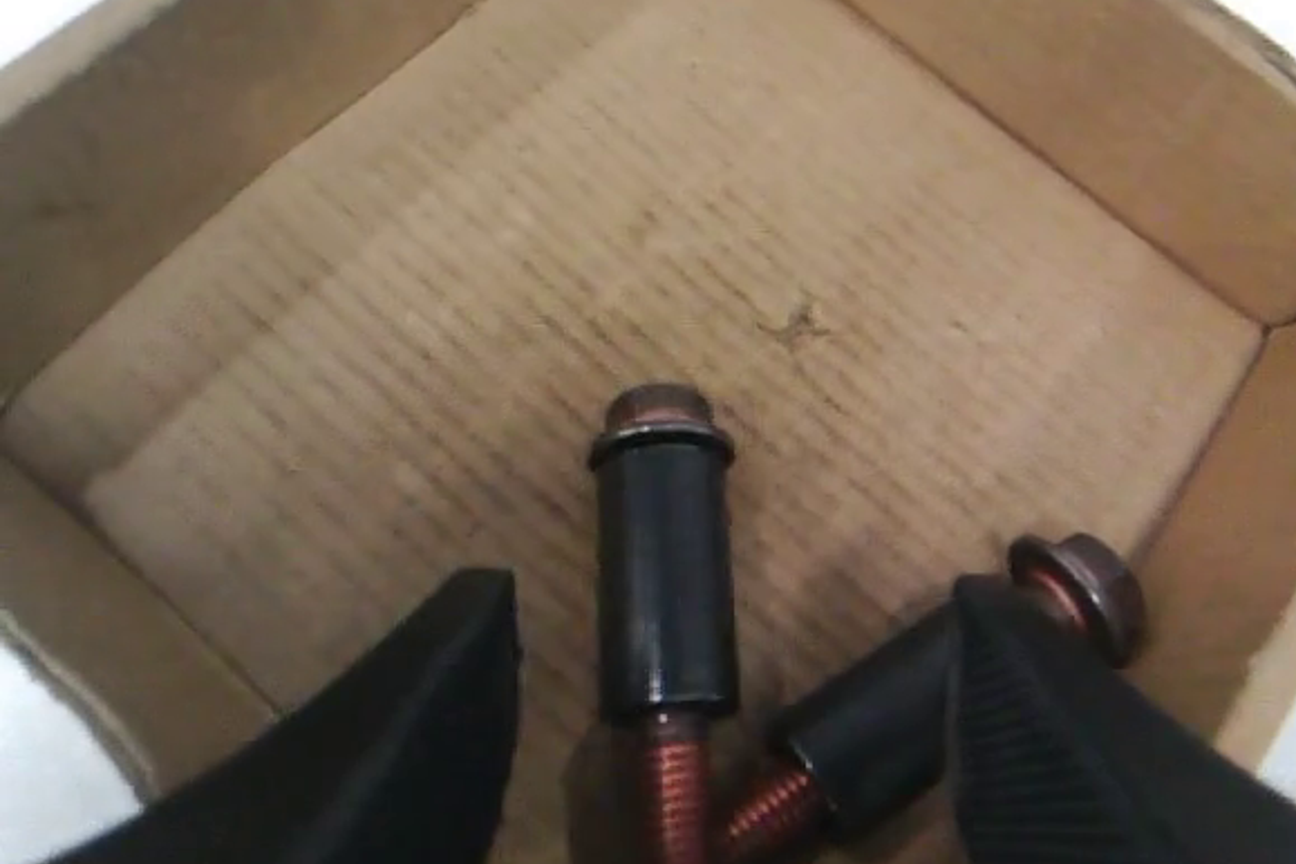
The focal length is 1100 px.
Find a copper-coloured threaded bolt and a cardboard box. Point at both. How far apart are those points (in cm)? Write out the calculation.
Copper-coloured threaded bolt: pixel (784, 809), depth: about 13.6 cm
Cardboard box: pixel (480, 137), depth: about 17.7 cm
Offset in the image plane: about 10.1 cm
Depth offset = 17.7 - 13.6 = 4.1 cm
Distance = sqrt(offset in the image plane^2 + depth offset^2) = sqrt(10.1^2 + 4.1^2) = 10.9 cm
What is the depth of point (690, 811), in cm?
13.3
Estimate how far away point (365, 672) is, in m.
0.09
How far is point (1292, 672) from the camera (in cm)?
12.6
